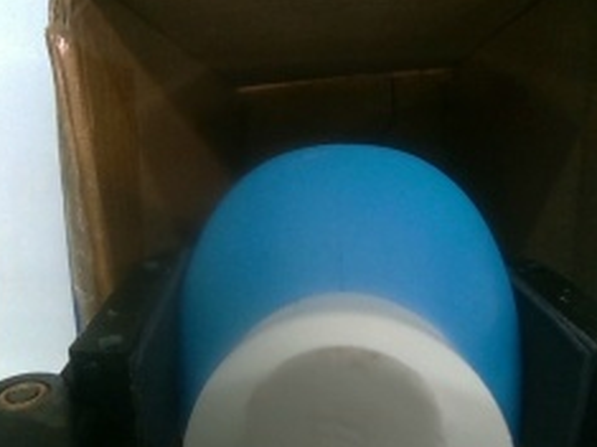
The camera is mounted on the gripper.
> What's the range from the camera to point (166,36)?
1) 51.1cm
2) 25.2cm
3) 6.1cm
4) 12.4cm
4
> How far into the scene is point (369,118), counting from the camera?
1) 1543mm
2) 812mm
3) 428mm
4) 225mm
4
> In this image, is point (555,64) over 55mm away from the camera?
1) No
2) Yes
2
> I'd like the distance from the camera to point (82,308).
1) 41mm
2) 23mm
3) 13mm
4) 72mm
4
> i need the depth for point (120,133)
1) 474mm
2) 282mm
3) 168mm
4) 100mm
4
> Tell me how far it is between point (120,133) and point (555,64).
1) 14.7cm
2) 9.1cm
2
